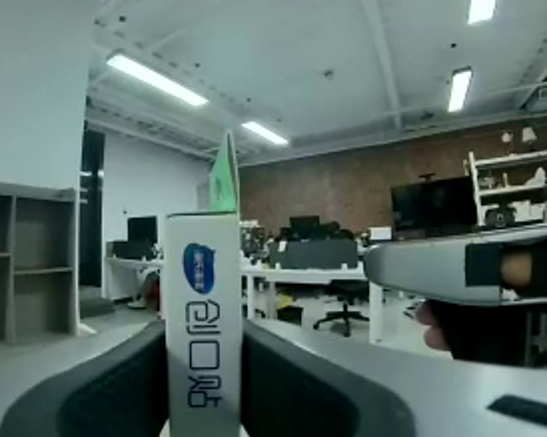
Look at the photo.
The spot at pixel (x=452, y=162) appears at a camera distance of 4676 millimetres.
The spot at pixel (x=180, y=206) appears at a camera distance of 5164 millimetres.
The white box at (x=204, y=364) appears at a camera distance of 100 millimetres.
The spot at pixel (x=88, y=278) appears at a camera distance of 3537 millimetres.
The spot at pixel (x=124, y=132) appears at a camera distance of 3835 millimetres.
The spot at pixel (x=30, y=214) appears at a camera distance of 906 millimetres.
